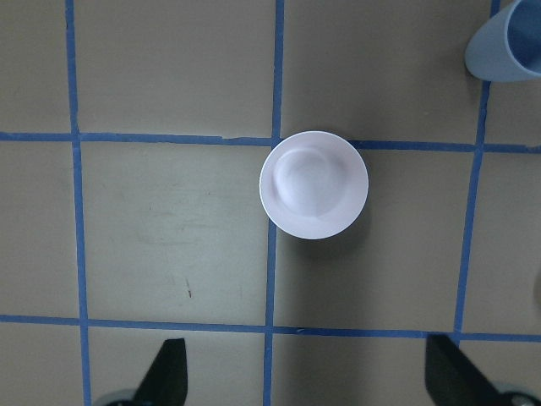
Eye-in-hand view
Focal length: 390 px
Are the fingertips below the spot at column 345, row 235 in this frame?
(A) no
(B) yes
(B) yes
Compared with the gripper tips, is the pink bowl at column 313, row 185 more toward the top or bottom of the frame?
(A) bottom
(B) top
(B) top
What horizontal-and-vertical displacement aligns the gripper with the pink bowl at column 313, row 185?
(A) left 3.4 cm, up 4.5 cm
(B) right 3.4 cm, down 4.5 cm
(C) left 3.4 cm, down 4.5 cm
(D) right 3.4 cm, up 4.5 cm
(D) right 3.4 cm, up 4.5 cm
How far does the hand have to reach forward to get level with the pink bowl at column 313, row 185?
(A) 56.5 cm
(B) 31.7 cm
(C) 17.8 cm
(B) 31.7 cm
